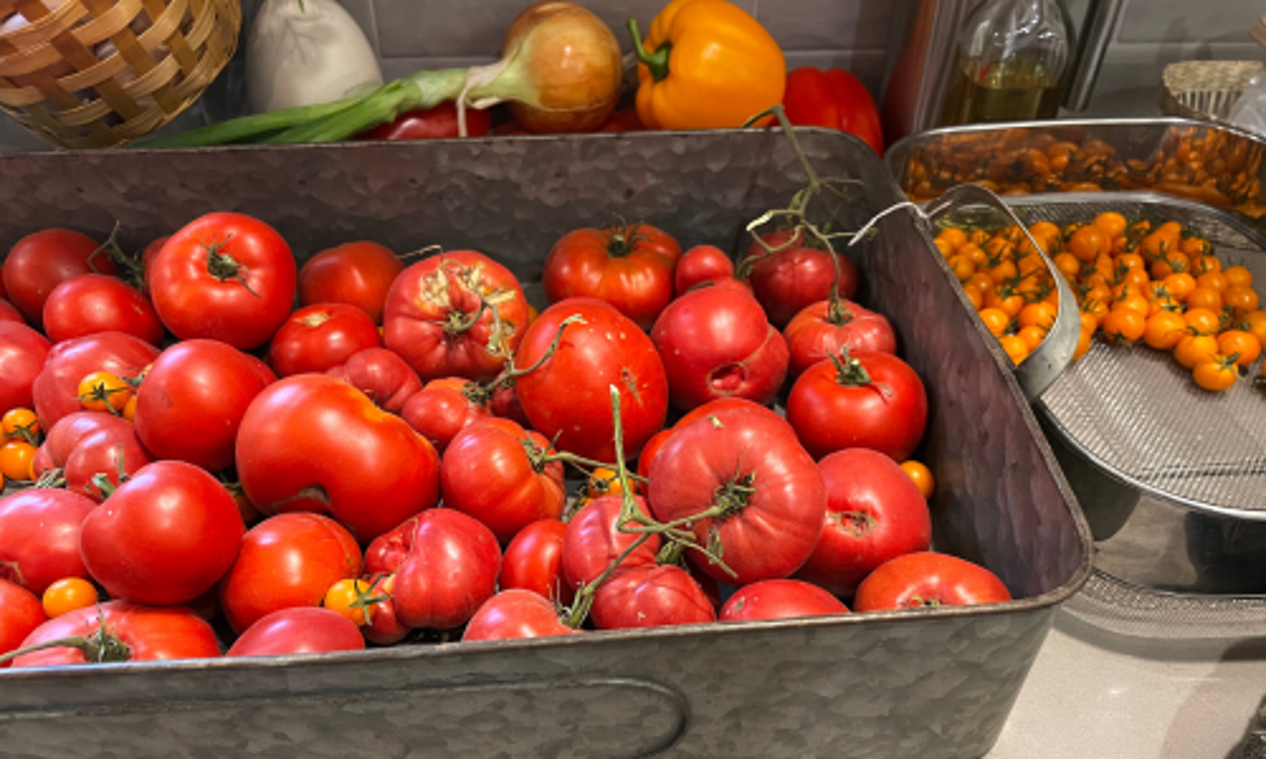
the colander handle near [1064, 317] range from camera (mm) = 473
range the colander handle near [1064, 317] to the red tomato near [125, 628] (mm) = 426
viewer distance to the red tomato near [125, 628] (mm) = 439
